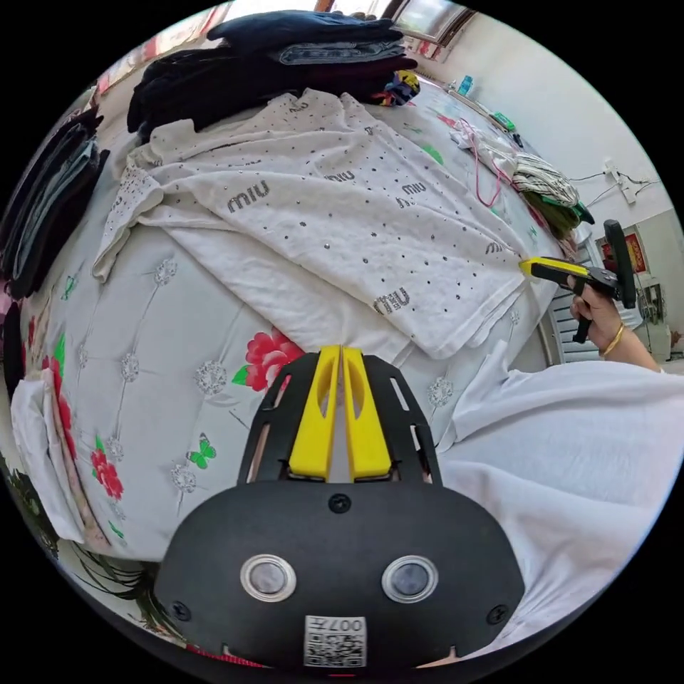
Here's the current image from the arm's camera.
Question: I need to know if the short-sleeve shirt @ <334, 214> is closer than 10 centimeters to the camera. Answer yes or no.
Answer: no

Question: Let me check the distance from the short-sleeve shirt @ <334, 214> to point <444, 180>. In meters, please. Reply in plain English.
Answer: Straight-line distance, the short-sleeve shirt @ <334, 214> to point <444, 180>: 0.232 meters.

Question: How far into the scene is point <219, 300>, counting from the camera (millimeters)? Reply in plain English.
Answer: The distance between the lens and point <219, 300> is 189 millimeters.

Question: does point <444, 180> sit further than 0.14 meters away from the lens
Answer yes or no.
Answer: yes

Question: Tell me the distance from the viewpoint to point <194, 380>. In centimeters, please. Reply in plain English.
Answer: Point <194, 380> appears at a camera distance of 17.7 centimeters.

